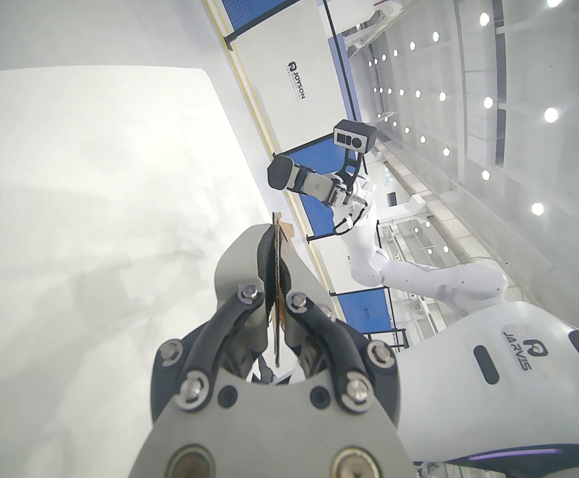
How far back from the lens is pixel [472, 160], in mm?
Estimated at 4568 mm.
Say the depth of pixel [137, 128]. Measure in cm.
Roughly 31.4 cm from the viewpoint.
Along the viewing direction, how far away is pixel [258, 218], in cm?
It's roughly 68.6 cm from the lens.
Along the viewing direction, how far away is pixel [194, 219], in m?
Roughly 0.399 m from the viewpoint.
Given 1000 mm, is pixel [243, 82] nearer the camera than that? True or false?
False.
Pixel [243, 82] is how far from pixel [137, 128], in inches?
The distance is about 114.2 in.
